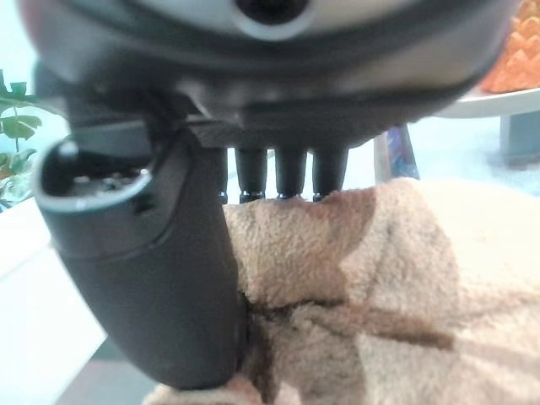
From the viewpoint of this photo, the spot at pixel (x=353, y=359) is 81 mm away.
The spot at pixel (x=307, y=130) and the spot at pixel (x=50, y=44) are 53 mm apart.
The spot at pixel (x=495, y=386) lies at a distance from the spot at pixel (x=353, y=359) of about 39 mm.
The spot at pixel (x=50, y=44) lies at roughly 42 mm from the camera.
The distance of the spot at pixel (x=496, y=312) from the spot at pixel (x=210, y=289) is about 89 mm.
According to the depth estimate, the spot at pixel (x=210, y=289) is 67 mm from the camera.
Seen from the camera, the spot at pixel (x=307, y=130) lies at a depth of 66 mm.
